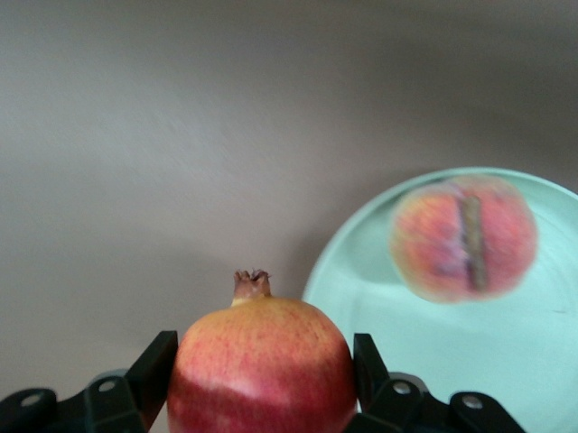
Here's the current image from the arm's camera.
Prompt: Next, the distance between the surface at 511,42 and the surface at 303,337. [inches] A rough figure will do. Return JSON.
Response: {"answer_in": 10}

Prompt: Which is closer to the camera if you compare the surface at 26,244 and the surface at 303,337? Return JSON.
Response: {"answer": "surface at 303,337"}

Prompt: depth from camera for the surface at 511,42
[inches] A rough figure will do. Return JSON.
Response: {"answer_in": 10}

